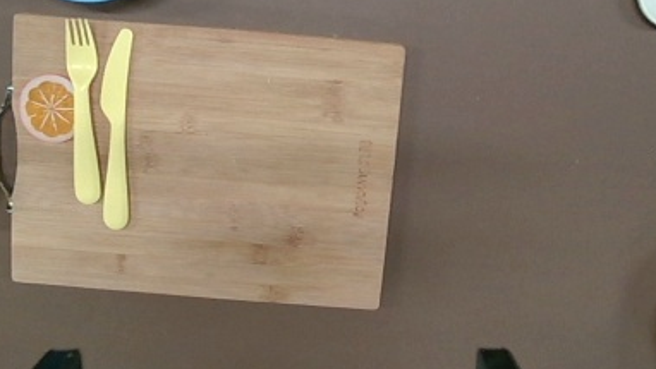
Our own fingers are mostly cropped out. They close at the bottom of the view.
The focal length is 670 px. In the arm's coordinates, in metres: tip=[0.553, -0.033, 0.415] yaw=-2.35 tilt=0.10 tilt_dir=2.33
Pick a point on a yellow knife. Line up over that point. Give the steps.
Yellow knife: at (117, 71)
Where the gripper would land: (312, 95)
Offset right in the image: about -0.162 m
Offset up in the image: about 0.024 m
Image right, in the arm's axes = (cos(yaw), sin(yaw)) = (cos(-2.35), sin(-2.35)) = (-0.703, -0.711)
Image up, in the arm's axes = (-sin(yaw), cos(yaw)) = (0.711, -0.703)
Move = offset right * image right + offset up * image up = -0.162 * (-0.703, -0.711) + 0.024 * (0.711, -0.703) = (0.131, 0.098) m
Target = tip + move = (0.553, -0.033) + (0.131, 0.098) = (0.684, 0.065) m
Length of the move = sqrt(0.131^2 + 0.098^2) = 0.164 m
Lined up before moving (within 0.02 m)? 0.164 >= 0.02, so no
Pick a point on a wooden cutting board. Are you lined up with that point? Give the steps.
Wooden cutting board: at (261, 134)
Where the gripper would land: (312, 95)
Offset right in the image: about -0.043 m
Offset up in the image: about -0.033 m
Image right, in the arm's axes = (cos(yaw), sin(yaw)) = (cos(-2.35), sin(-2.35)) = (-0.703, -0.711)
Image up, in the arm's axes = (-sin(yaw), cos(yaw)) = (0.711, -0.703)
Move = offset right * image right + offset up * image up = -0.043 * (-0.703, -0.711) + (-0.033) * (0.711, -0.703) = (0.007, 0.054) m
Target = tip + move = (0.553, -0.033) + (0.007, 0.054) = (0.560, 0.021) m
Length of the move = sqrt(0.007^2 + 0.054^2) = 0.054 m
Lined up (within 0.02 m)? 0.054 >= 0.02, so no
